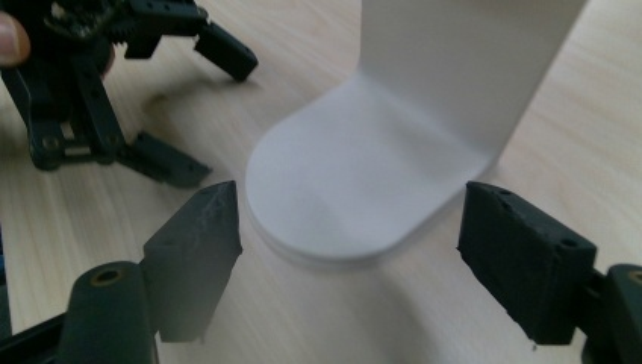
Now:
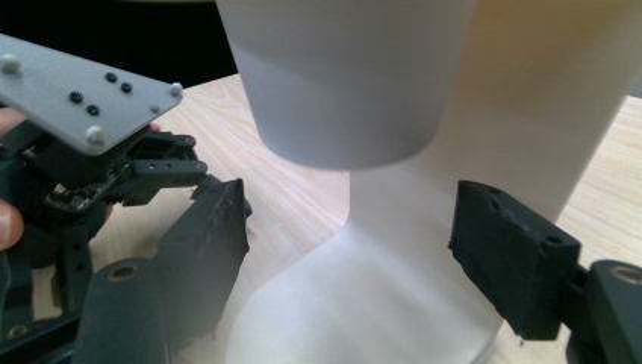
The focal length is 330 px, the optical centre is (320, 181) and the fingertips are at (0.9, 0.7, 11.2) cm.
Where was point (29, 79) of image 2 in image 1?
out of view
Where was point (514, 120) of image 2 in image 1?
out of view
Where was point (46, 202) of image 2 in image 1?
[45, 25]
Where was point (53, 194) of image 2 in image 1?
[51, 17]
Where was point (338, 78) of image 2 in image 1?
out of view
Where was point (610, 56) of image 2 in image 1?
out of view
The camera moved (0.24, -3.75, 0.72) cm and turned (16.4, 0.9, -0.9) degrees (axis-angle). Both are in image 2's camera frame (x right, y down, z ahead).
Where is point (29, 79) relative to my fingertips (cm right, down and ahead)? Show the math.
Same point in image 1: out of view, so can't triangulate
Estimated depth ≈ 12.8 cm
Right of the camera = (x − centre x) × depth / focal length = (29 − 320) × 12.8 / 330 = -11.3 cm
Down from the camera = (y − centre y) × depth / focal length = (79 − 181) × 12.8 / 330 = -4.0 cm
From the fingertips = (right, down, depth) − fingertips = (-11.3, -4.0, 12.8) − (0.9, 0.7, 11.2) = (-12.2, -4.7, 1.6) cm
Would the fingertips close on that exact spot? no
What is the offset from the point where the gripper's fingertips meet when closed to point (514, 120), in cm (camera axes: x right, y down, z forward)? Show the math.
Same point in image 1: out of view, so can't triangulate
Estimated depth ≈ 12.6 cm
Right of the camera = (x − centre x) × depth / focal length = (514 − 320) × 12.6 / 330 = 7.4 cm
Down from the camera = (y − centre y) × depth / focal length = (120 − 181) × 12.6 / 330 = -2.3 cm
From the fingertips = (right, down, depth) − fingertips = (7.4, -2.3, 12.6) − (0.9, 0.7, 11.2) = (6.5, -3.0, 1.4) cm
Would the fingertips close on that exact spot? no
